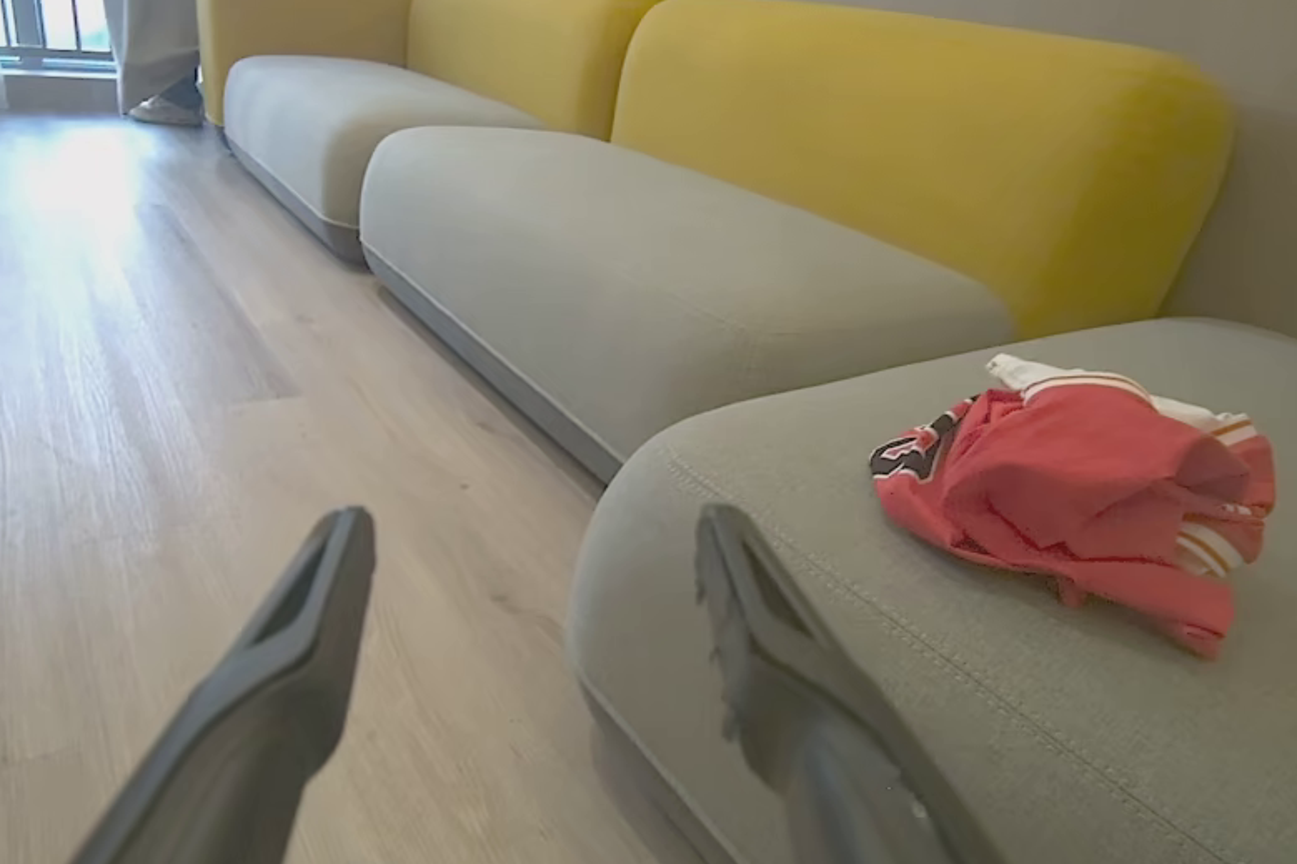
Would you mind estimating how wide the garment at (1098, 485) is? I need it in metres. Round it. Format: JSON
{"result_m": 0.11}
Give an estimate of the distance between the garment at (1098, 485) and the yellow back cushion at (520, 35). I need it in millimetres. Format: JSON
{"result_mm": 1972}
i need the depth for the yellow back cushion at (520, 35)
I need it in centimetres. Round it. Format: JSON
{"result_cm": 205}
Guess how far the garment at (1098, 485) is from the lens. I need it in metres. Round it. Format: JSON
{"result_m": 0.41}
